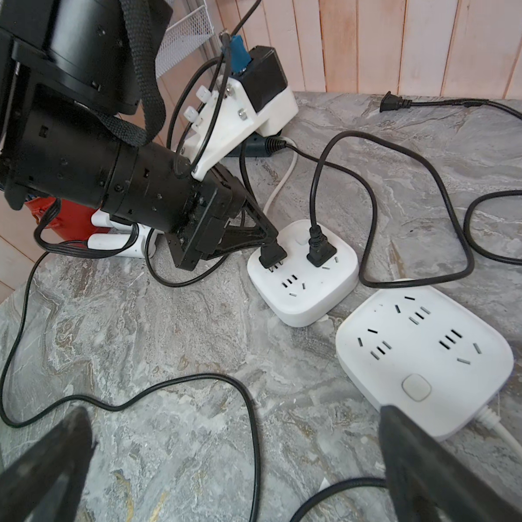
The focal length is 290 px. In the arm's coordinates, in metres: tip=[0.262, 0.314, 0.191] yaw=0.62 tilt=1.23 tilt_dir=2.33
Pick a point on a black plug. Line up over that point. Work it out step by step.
Black plug: at (322, 251)
Going straight down, the gripper lands at: (321, 490)
Offset right in the image ≈ 0.039 m
Offset up in the image ≈ 0.175 m
Image right, in the arm's axes = (cos(yaw), sin(yaw)) = (cos(0.62), sin(0.62)) = (0.814, 0.581)
Image up, in the arm's axes = (-sin(yaw), cos(yaw)) = (-0.581, 0.814)
Move = offset right × image right + offset up × image up = 0.039 × (0.814, 0.581) + 0.175 × (-0.581, 0.814) = (-0.070, 0.165) m
Target = tip + move = (0.262, 0.314) + (-0.070, 0.165) = (0.192, 0.479) m
Distance to move = √((-0.070)² + 0.165²) = 0.179 m
Already lined up (within 0.02 m)? 0.179 ≥ 0.02, so no
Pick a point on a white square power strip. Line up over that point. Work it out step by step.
White square power strip: at (423, 357)
Going straight down, the gripper lands at: (321, 490)
Offset right in the image ≈ 0.092 m
Offset up in the image ≈ 0.071 m
Image right, in the arm's axes = (cos(yaw), sin(yaw)) = (cos(0.62), sin(0.62)) = (0.814, 0.581)
Image up, in the arm's axes = (-sin(yaw), cos(yaw)) = (-0.581, 0.814)
Move = offset right × image right + offset up × image up = 0.092 × (0.814, 0.581) + 0.071 × (-0.581, 0.814) = (0.034, 0.111) m
Target = tip + move = (0.262, 0.314) + (0.034, 0.111) = (0.296, 0.425) m
Distance to move = √(0.034² + 0.111²) = 0.116 m
Already lined up (within 0.02 m)? 0.116 ≥ 0.02, so no
